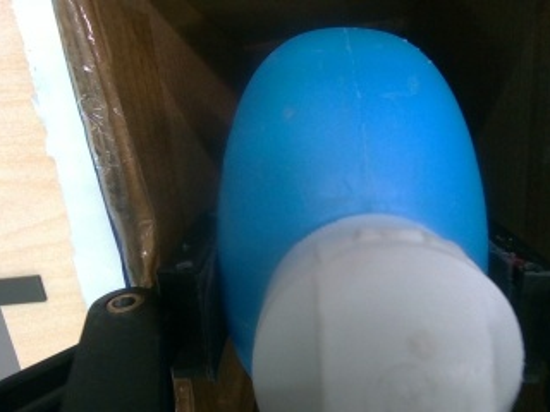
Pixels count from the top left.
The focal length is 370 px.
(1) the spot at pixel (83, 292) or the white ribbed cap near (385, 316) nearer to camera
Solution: the white ribbed cap near (385, 316)
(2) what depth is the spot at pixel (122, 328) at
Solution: 6.5 cm
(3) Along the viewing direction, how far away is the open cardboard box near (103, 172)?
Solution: 6.1 cm
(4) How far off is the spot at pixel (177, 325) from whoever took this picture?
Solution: 7.5 cm
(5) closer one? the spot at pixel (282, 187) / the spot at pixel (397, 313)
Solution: the spot at pixel (397, 313)
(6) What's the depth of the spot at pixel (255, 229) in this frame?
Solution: 7.5 cm
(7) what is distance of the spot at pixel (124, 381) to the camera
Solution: 5.5 cm
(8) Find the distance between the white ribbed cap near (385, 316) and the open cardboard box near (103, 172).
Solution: 4.8 cm
